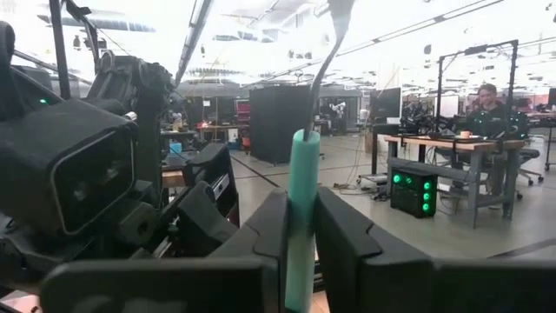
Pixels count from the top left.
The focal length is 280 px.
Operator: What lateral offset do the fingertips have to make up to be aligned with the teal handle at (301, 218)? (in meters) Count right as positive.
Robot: -0.002
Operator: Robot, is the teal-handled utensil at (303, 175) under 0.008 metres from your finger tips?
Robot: no
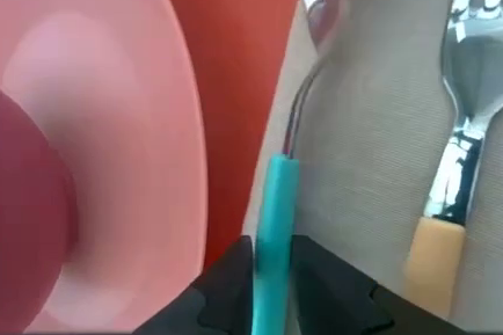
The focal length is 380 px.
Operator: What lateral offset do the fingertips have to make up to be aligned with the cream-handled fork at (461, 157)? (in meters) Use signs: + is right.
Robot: +0.041
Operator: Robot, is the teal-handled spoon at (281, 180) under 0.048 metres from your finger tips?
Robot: yes
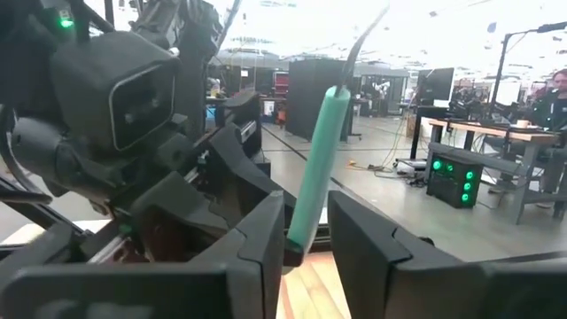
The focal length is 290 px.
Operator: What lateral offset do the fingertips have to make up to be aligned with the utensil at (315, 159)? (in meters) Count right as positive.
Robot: +0.003
